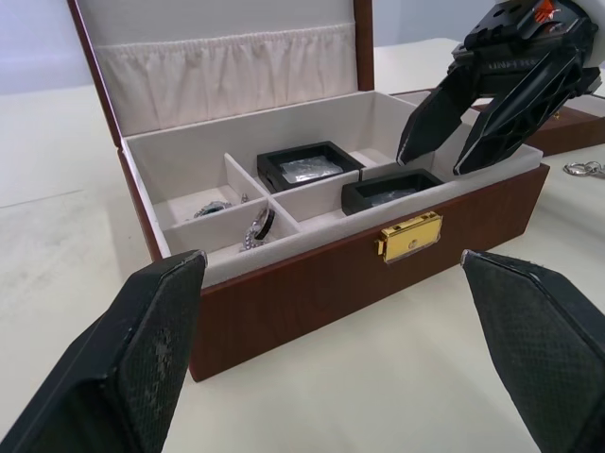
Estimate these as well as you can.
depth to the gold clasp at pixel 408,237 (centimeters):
17.8
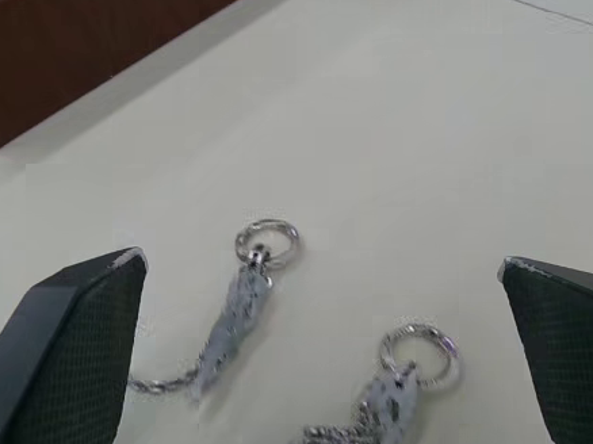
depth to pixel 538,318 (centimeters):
9.0
